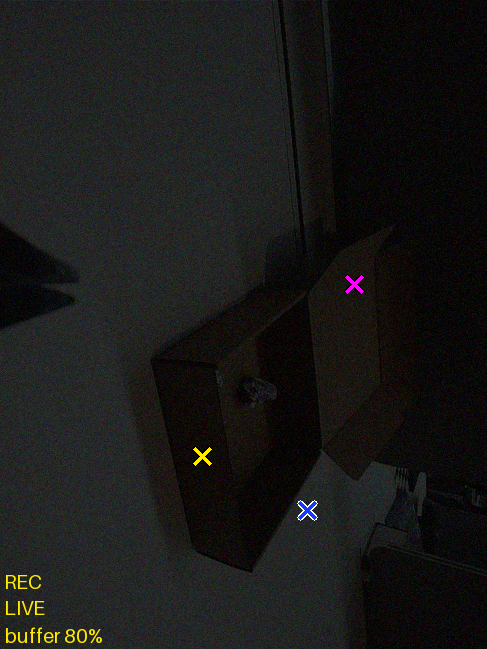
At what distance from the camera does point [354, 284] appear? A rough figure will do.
Point [354, 284] sits about 60 centimeters away.
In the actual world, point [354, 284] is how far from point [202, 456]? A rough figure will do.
They're about 32 centimeters apart.
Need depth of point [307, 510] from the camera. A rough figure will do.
69 centimeters, roughly.
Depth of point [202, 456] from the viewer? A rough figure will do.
About 39 centimeters.
